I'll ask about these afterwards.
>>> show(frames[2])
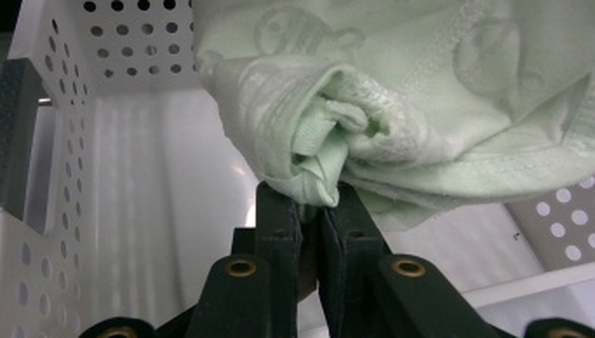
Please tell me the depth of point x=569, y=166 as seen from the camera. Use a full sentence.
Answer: Point x=569, y=166 lies at roughly 9.2 centimeters from the camera.
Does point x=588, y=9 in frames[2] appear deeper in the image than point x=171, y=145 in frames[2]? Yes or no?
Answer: No.
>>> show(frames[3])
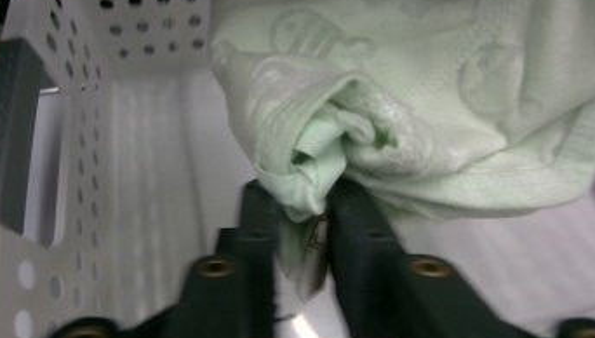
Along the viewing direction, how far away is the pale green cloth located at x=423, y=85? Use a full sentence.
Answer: The distance from the camera to the pale green cloth located at x=423, y=85 is 9.8 centimeters.
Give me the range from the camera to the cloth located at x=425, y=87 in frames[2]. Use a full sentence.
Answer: The camera is separated from the cloth located at x=425, y=87 in frames[2] by 9.6 centimeters.
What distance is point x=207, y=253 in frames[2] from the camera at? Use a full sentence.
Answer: The distance from the camera to point x=207, y=253 in frames[2] comes out to 20.8 centimeters.
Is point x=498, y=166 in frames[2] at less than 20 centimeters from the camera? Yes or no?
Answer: Yes.
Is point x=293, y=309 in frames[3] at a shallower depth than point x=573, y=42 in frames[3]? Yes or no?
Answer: No.
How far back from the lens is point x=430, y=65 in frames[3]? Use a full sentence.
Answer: Looking through the camera, point x=430, y=65 in frames[3] is about 9.8 centimeters away.
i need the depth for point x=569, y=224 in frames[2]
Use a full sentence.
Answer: The estimated depth of point x=569, y=224 in frames[2] from the camera is 22.6 centimeters.
